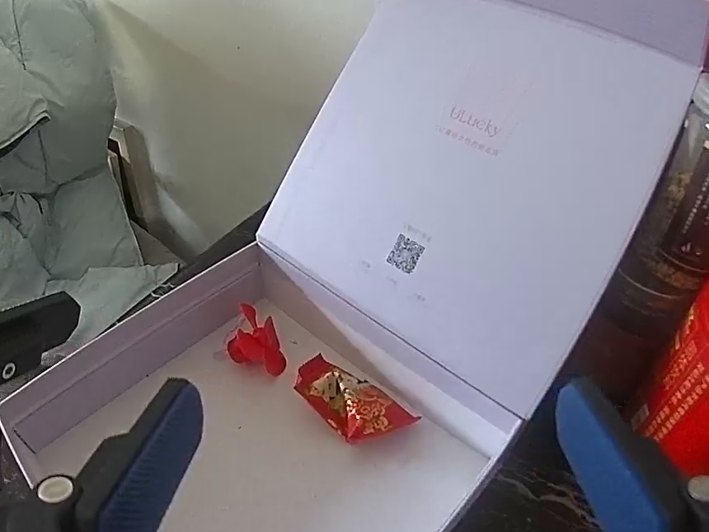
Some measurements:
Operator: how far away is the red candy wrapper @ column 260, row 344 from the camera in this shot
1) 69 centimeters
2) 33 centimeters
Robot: 2
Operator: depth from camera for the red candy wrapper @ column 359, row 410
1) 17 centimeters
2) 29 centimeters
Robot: 2
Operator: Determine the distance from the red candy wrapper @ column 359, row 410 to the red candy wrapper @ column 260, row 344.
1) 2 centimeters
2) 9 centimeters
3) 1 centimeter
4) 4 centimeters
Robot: 2
